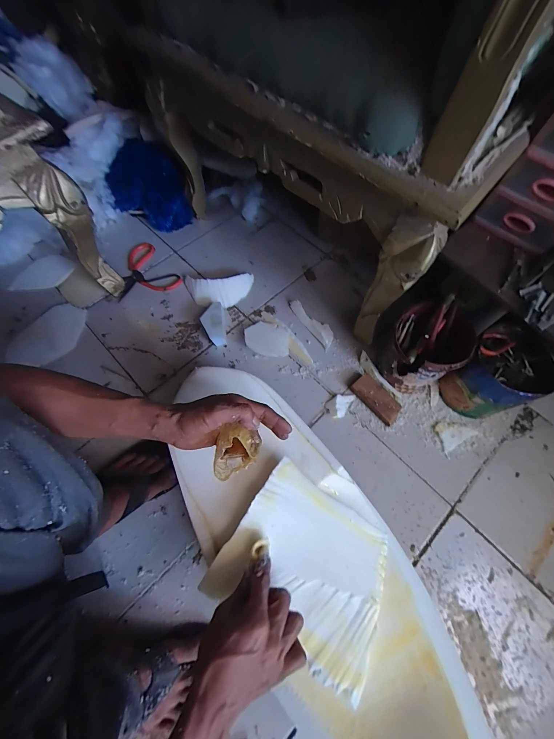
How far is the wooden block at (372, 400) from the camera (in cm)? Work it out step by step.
Edge pixels: (356, 378), (396, 418)
Physical size ~ 12.2 cm
Size in pixels = sqrt((396 - 356)**2 + (418 - 378)**2) = 57 px
Focal length ~ 290 px
Depth = focal length * physical size / size in pixels = 290 * 12.2 / 57 = 62.1 cm
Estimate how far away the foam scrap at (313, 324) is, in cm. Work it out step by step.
Edge pixels: (291, 300), (330, 345)
Physical size ~ 14.7 cm
Size in pixels = sqrt((330 - 291)**2 + (345 - 300)**2) = 60 px
Depth = focal length * physical size / size in pixels = 290 * 14.7 / 60 = 71.0 cm
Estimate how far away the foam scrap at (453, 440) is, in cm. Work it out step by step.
Edge pixels: (443, 452), (477, 430)
Physical size ~ 8.6 cm
Size in pixels = sqrt((477 - 443)**2 + (452 - 430)**2) = 40 px
Depth = focal length * physical size / size in pixels = 290 * 8.6 / 40 = 62.4 cm
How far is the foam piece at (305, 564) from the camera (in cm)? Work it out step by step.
Edge pixels: (209, 568), (363, 688)
Physical size ~ 27.1 cm
Size in pixels = sqrt((363 - 209)**2 + (688 - 568)**2) = 195 px
Depth = focal length * physical size / size in pixels = 290 * 27.1 / 195 = 40.3 cm
